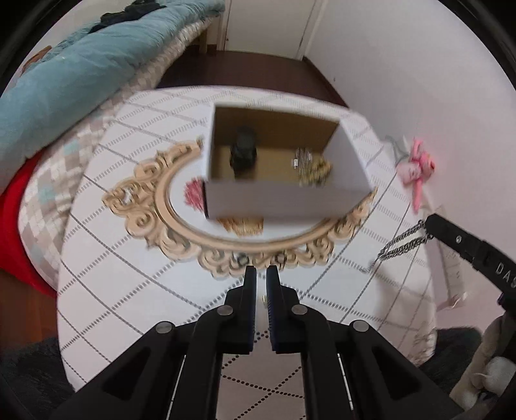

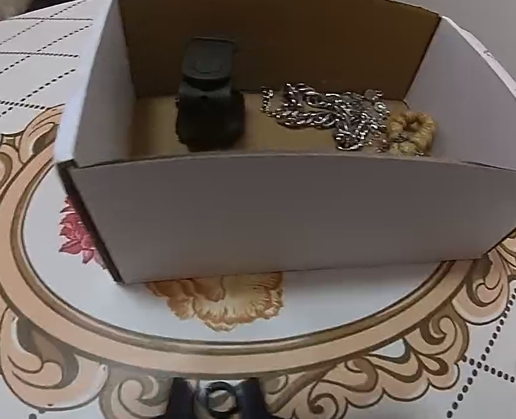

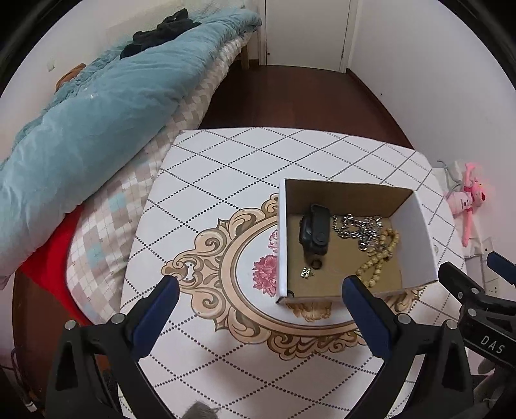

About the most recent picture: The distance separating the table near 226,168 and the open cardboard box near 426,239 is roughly 30.0 cm.
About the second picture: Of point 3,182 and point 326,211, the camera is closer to point 326,211.
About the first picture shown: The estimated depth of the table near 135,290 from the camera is 16.7 cm.
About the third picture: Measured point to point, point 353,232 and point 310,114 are 114.4 cm apart.
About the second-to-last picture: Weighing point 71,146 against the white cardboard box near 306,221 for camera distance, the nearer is point 71,146.
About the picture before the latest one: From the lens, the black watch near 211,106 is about 13.4 cm away.
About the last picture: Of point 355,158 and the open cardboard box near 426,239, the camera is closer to the open cardboard box near 426,239.
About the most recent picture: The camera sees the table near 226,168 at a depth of 30.4 cm.
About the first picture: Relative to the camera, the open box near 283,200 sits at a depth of 19.6 cm.
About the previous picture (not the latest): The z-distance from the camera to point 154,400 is 11.5 cm.
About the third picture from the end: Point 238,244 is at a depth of 21.1 cm.
